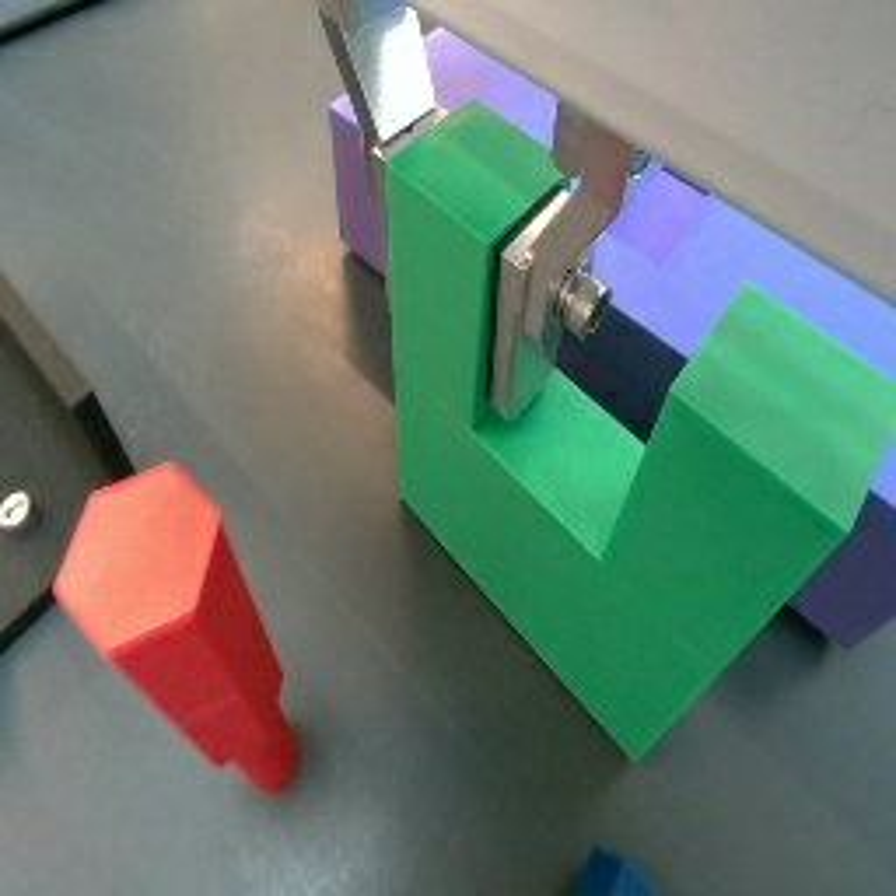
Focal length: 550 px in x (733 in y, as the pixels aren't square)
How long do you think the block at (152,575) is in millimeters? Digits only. 55
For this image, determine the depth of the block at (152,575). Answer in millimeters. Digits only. 75
